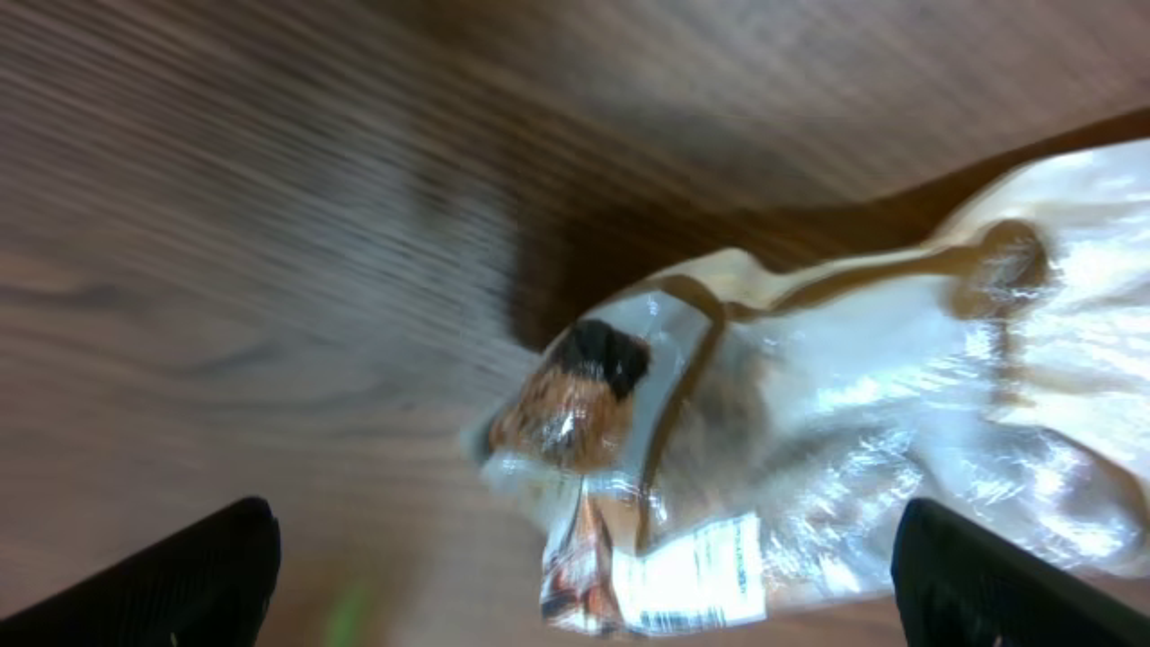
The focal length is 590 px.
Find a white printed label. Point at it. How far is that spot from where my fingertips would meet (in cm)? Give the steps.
Where the fingertips would meet: at (569, 532), depth ≈ 9.5 cm
White printed label: at (689, 586), depth ≈ 13.7 cm
Forward = object depth - fingertip depth = 13.7 - 9.5 = 4.2 cm
Right of the fingertips ≈ 2.8 cm
Down from the fingertips ≈ 2.8 cm
Straight-line distance = √(forward² + right² + down²) = √(4.2² + 2.8² + 2.8²) = 5.8 cm
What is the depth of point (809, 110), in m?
0.11
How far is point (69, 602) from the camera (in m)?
0.06
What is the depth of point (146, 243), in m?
0.13
